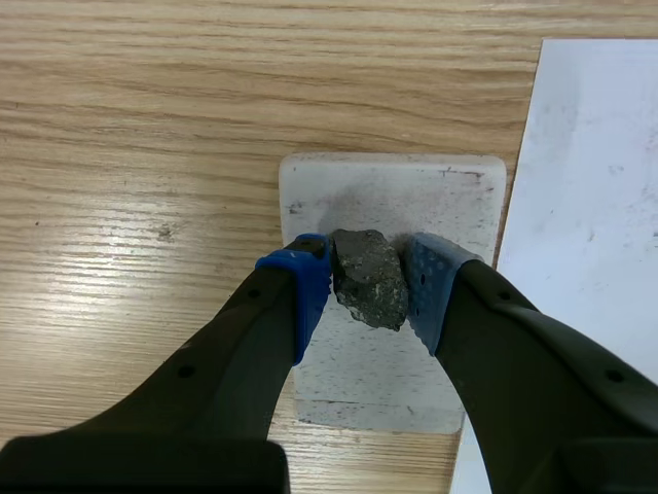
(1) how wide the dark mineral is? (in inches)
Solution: 0.8 in.
